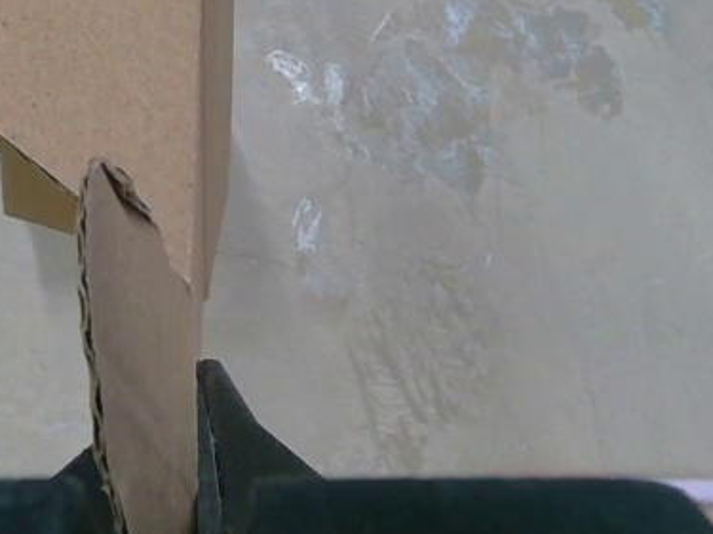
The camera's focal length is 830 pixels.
From the camera's point of view, which is nearer: the point at x=158, y=88 or the point at x=411, y=329? Answer: point at x=158, y=88
Estimate depth: the point at x=694, y=301. (in millimeters) Leave out the unit. Answer: 413
If I'm looking through this camera, how far away is the point at x=582, y=152 (millimeters)? Leave out the unit. Answer: 416
Where along the depth axis is the point at x=400, y=246, counting from the camera (millimeters)? Leave out the unit. Answer: 385
Pick the nearer of the point at x=594, y=255 and the point at x=179, y=200. Answer: point at x=179, y=200
How far is the point at x=694, y=301 located from the point at x=158, y=88 (millimeters)? Leave out the unit. Answer: 357
Let me check the distance from the point at x=582, y=152 to the point at x=400, y=246. (in millimeters) Leave out the unit. Answer: 102
Can you estimate how far the point at x=411, y=329 is from the point at x=179, y=200 (millimeters)? Leave out the unit. Answer: 282
